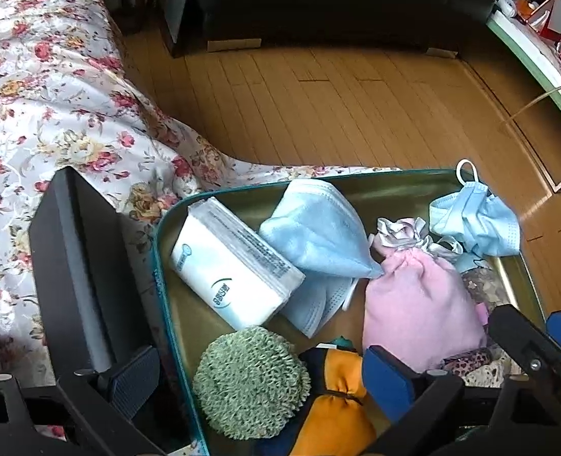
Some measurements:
### Quick one: depth of point (560,87), in m? Round it.
0.82

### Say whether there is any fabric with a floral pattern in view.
Yes, there is.

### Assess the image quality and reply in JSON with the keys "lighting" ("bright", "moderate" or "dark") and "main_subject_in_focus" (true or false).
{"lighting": "moderate", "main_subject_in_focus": true}

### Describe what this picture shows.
A gold-coloured container with a teal rim holds a white package, light blue face masks and several cloth bundles in pink, green and orange, beside floral fabric and above a wooden floor, with black gripper parts at the edges.

### Which is nearer in depth, point (352,173) or point (336,230)?
point (336,230)

### Can you estimate how far the gold metal tray @ (387,191) is from point (336,230), in m? Round it.
0.10

### Say whether the gold metal tray @ (387,191) sits closer to the lens than point (412,156) does.
Yes.

